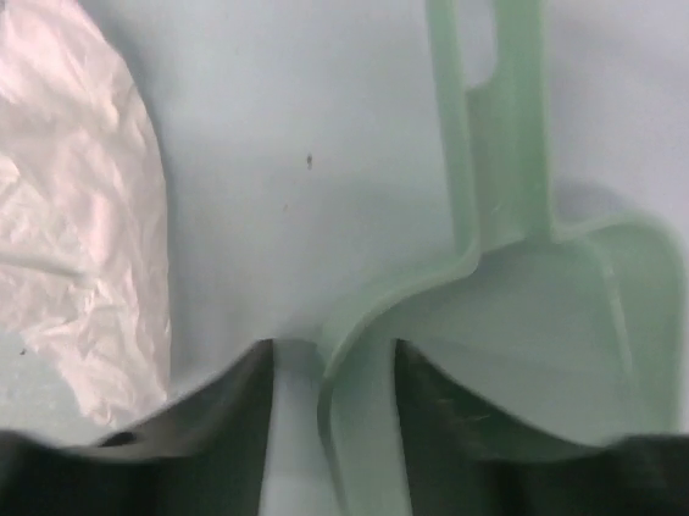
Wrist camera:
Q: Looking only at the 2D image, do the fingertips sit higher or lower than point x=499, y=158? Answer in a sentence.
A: The fingertips are lower in the 2D image.
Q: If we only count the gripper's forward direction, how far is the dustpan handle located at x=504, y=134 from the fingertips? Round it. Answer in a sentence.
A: The remaining forward travel before the fingers are even with the dustpan handle located at x=504, y=134 is 7 cm.
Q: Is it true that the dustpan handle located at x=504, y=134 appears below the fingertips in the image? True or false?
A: False.
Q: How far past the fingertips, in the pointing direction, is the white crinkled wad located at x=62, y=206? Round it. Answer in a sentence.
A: In the gripper's forward direction, the gap from the tips to the white crinkled wad located at x=62, y=206 measures 2 cm.
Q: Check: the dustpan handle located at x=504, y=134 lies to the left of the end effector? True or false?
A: false
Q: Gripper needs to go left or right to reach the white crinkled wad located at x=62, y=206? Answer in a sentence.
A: Relative to the end effector, the white crinkled wad located at x=62, y=206 falls on the left.
